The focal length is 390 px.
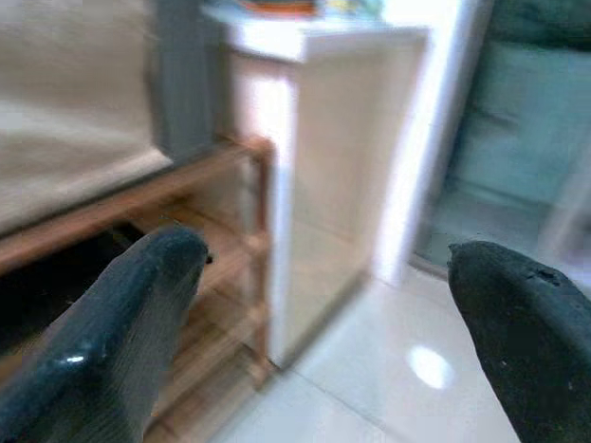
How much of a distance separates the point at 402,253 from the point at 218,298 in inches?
22.96

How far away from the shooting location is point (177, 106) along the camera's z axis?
1.453ft

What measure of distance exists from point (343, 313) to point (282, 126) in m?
0.662

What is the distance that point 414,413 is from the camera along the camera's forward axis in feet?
2.819

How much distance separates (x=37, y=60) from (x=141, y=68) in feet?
0.316

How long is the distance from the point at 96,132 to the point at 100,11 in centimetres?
10.9

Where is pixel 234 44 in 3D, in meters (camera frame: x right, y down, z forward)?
(-0.087, -0.253, 0.541)

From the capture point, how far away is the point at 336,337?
101.6 centimetres

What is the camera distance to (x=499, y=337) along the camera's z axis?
8.0cm

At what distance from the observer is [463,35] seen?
0.842m

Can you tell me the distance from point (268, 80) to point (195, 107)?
0.147 metres

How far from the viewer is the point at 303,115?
1.902 feet

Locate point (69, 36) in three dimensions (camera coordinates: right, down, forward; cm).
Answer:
(-19.3, -15.8, 32.2)

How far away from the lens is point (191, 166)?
0.489m

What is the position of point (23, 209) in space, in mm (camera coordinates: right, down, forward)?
(-248, -11, 346)

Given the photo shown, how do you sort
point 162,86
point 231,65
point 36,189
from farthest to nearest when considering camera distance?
point 231,65, point 162,86, point 36,189

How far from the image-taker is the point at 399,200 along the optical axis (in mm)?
1047

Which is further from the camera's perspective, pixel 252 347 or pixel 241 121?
pixel 252 347

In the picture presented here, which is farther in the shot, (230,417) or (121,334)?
(230,417)

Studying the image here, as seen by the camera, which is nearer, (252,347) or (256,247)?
(256,247)

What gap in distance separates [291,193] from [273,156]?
0.246ft

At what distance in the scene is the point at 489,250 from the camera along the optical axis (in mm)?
85

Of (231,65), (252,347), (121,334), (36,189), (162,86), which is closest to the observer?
(121,334)
